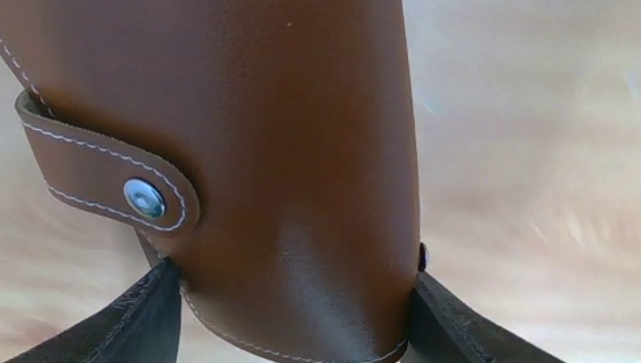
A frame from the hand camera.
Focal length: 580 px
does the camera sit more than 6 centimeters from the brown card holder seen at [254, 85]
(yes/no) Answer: Yes
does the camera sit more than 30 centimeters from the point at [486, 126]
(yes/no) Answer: No
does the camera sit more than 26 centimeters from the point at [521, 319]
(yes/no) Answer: No
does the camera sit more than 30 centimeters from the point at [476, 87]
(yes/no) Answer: No
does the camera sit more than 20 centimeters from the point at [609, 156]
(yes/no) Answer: No
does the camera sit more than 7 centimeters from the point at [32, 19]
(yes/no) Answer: Yes
